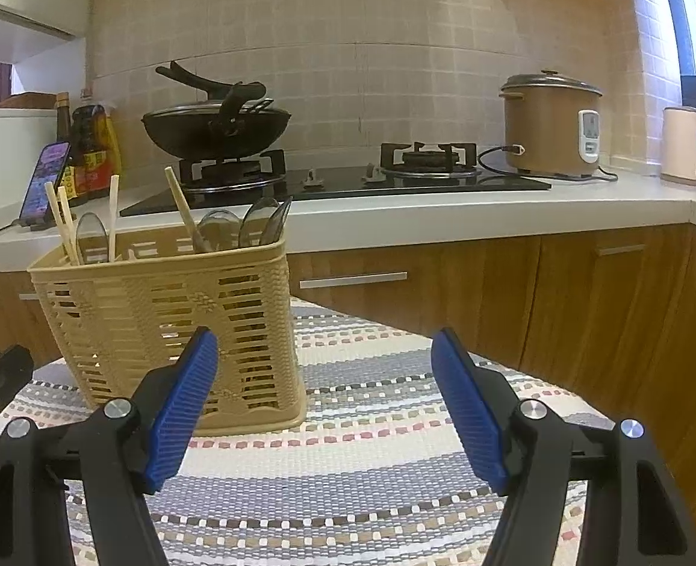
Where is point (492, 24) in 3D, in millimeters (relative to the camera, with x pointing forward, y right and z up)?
(882, 467, 783)

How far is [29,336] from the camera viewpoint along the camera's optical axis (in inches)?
18.55

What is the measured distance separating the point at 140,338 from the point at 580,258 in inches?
25.03

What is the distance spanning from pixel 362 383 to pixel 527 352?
433 millimetres

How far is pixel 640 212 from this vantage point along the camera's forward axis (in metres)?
0.516

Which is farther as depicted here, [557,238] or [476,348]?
[476,348]

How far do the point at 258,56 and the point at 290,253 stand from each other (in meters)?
0.721

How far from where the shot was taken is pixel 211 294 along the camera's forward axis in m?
0.209

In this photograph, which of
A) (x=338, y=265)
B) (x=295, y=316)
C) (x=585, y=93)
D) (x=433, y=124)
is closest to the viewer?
(x=295, y=316)

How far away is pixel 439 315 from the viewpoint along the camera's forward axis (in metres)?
0.546

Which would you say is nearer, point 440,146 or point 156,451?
point 156,451

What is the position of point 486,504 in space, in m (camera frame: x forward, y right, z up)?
(0.192, 0.088, -0.141)

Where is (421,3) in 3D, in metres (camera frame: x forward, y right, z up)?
(0.841, 0.232, 0.806)

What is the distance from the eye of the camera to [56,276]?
0.187m

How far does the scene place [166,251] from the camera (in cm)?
26.3

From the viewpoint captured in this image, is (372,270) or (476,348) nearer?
(372,270)

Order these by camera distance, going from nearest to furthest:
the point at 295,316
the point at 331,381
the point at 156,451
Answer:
the point at 156,451 → the point at 331,381 → the point at 295,316

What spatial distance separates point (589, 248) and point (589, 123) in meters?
0.357

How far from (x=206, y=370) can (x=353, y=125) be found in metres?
0.983

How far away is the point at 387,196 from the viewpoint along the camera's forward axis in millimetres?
528

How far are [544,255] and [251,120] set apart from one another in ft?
1.788

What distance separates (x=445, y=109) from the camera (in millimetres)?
977

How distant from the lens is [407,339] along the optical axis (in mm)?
365
